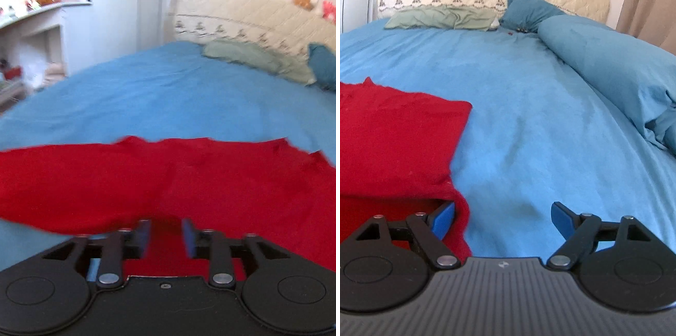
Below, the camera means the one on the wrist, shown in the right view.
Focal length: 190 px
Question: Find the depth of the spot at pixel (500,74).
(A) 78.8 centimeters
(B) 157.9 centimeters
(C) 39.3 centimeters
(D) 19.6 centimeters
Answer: C

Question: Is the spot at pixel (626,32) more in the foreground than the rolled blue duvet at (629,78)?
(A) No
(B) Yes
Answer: A

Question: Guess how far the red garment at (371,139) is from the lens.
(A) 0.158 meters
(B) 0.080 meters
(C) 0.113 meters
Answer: A

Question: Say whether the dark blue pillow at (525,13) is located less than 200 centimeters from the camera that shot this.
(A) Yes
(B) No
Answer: A

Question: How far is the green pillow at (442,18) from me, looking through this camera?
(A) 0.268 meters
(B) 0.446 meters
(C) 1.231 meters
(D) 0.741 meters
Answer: D

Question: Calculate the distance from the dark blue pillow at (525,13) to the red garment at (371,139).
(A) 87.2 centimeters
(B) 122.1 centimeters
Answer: B

